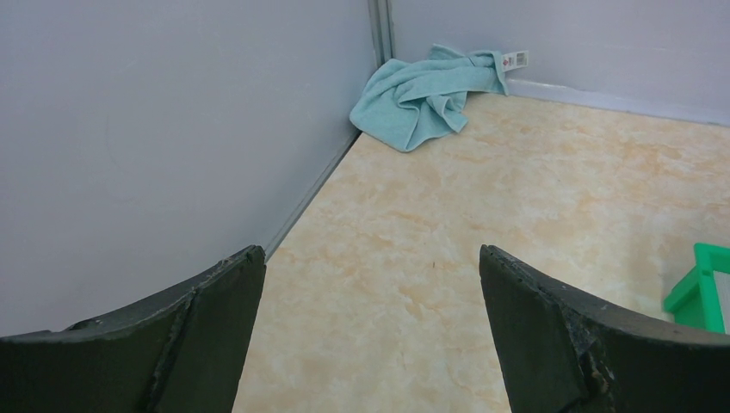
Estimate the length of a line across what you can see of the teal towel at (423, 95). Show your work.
Actual size ~ 27.7 cm
Edge pixels: (354, 123), (501, 65)
Apparent size = sqrt((501 - 354)**2 + (123 - 65)**2) = 158 px
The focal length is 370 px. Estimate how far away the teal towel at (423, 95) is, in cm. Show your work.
Distance from the camera = focal length * actual size / apparent size = 370 * 27.7 / 158 = 64.9 cm
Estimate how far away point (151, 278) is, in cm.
40.0
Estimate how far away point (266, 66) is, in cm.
47.3
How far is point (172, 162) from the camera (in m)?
0.387
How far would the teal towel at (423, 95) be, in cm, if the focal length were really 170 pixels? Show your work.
Distance from the camera = focal length * actual size / apparent size = 170 * 27.7 / 158 = 29.8 cm
